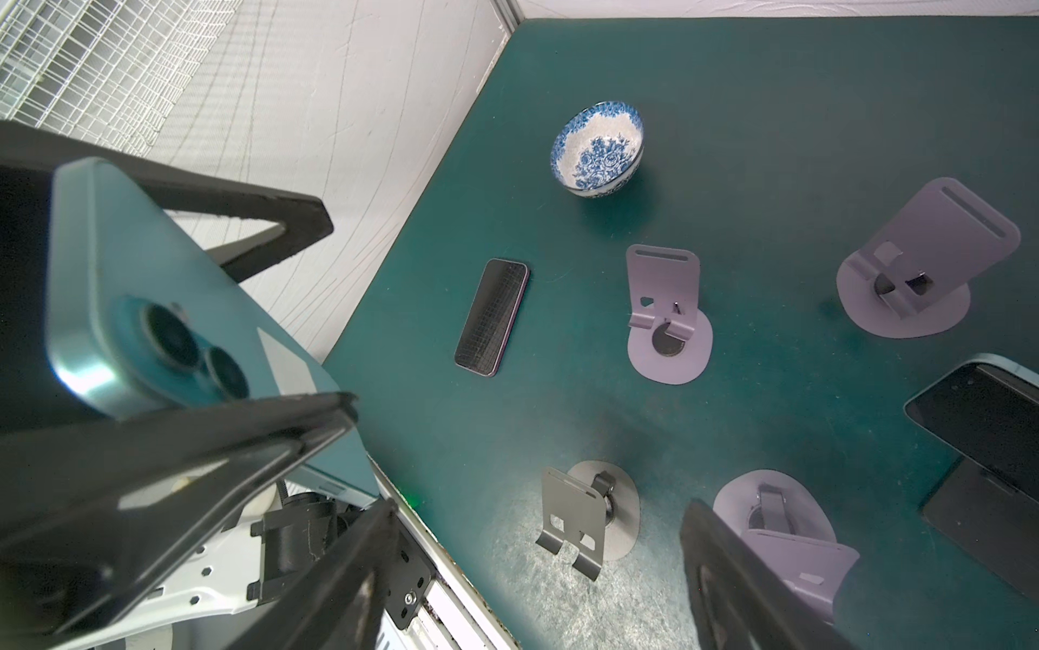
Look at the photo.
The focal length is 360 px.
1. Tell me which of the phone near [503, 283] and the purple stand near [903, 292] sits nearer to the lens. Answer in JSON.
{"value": "purple stand"}
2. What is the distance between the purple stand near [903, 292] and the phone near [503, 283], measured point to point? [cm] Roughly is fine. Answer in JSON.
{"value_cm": 39}
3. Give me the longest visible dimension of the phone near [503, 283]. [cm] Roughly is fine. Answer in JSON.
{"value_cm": 15}
